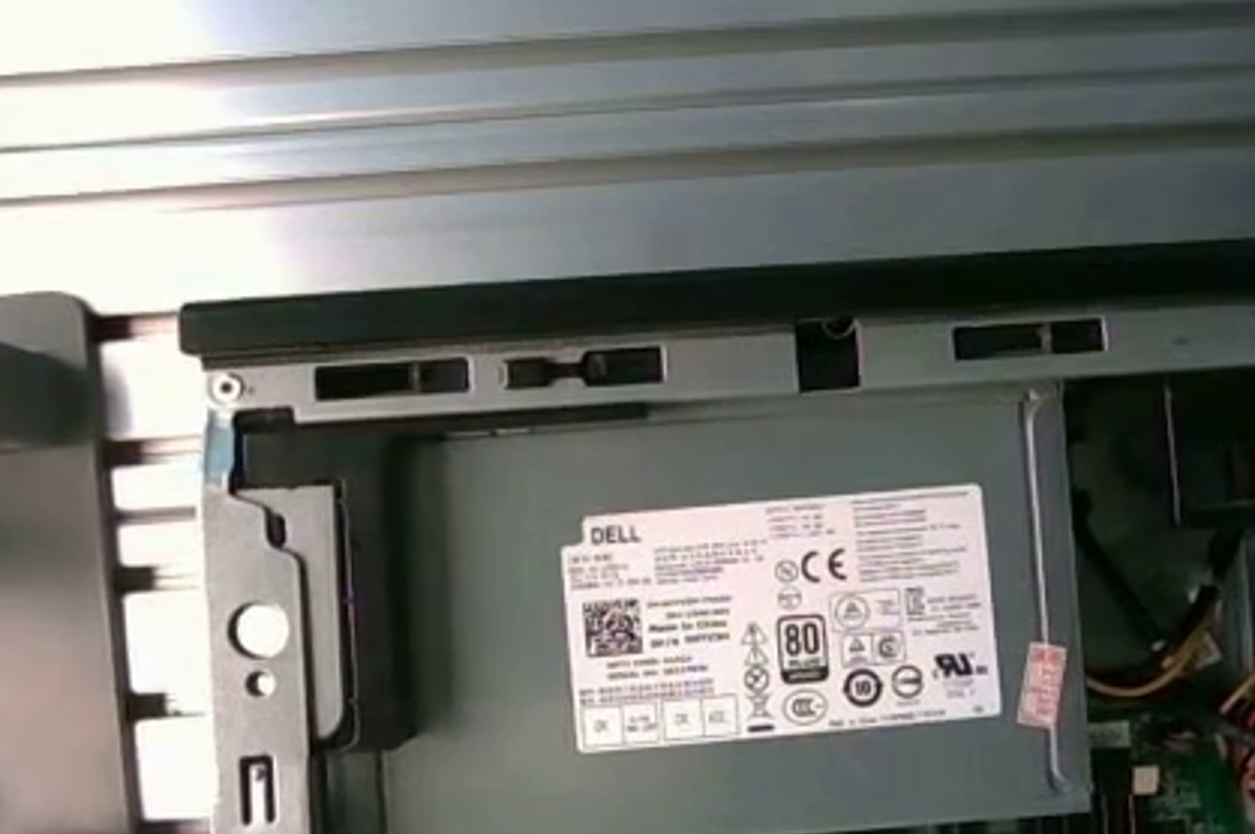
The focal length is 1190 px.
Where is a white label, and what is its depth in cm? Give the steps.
Location: (794, 616)
Edges: (567, 636), (989, 601)
Size in the image = sqrt((989 - 567)^2 + (636 - 601)^2) = 423 px
True size ≈ 7.7 cm
Depth = focal length * true size / size in the image = 1190 * 7.7 / 423 = 21.7 cm
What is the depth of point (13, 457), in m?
0.362
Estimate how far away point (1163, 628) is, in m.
0.367
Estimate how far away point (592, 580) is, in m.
0.215
